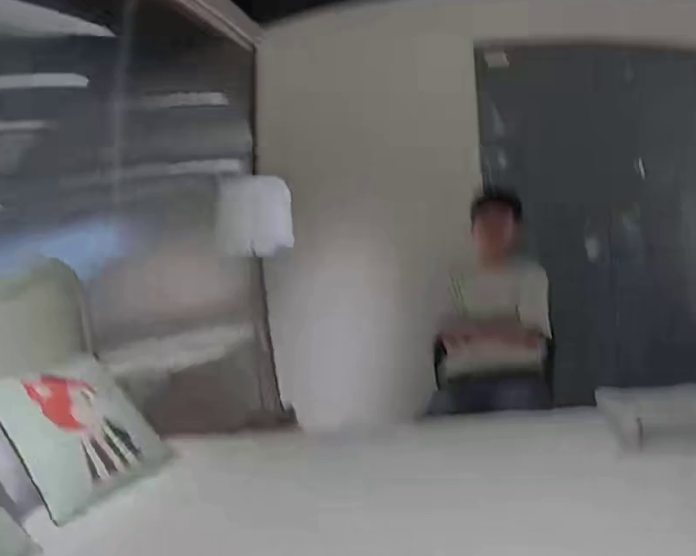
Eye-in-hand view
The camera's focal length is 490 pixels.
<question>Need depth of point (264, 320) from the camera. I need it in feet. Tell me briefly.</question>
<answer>About 10.0 feet.</answer>
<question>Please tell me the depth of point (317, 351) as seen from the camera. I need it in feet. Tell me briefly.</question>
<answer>The camera is 9.6 feet from point (317, 351).</answer>
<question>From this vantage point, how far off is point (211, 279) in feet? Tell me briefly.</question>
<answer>Estimated at 8.6 feet.</answer>
